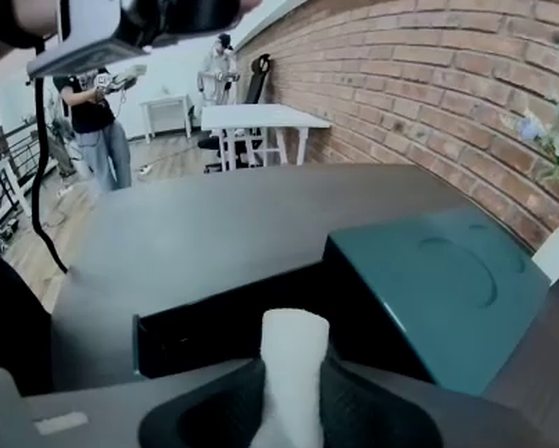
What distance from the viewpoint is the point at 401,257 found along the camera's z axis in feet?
0.467

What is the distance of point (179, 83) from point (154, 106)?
2.074ft

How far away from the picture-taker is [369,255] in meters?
0.143

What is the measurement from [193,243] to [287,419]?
8.95 inches

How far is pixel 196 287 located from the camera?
205mm

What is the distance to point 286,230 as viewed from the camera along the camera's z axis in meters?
0.282

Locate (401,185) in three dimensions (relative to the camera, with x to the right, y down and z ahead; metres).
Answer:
(0.269, -0.093, 0.424)

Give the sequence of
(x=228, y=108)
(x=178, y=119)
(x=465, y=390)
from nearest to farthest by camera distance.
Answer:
(x=465, y=390) → (x=228, y=108) → (x=178, y=119)

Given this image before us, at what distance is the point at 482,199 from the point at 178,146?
3.654 metres

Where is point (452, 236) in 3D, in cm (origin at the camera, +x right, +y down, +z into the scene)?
(17.1, 0.7, 16.8)

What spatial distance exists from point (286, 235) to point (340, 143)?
0.791 metres

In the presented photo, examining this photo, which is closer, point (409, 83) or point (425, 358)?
point (425, 358)

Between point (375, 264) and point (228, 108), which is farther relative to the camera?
point (228, 108)

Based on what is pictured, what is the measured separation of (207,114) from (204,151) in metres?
1.991

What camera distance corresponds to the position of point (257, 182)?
0.395 metres

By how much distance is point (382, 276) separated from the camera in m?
0.127

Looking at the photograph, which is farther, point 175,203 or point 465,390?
point 175,203

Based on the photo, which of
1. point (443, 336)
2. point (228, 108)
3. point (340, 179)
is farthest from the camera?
point (228, 108)

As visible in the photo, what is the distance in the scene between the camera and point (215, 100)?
277.8 cm

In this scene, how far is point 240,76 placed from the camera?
2.513 meters

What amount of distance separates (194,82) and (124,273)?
417.8 cm

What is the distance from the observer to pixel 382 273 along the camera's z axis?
0.422 ft

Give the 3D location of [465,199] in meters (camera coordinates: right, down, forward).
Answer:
(0.454, -0.077, 0.409)
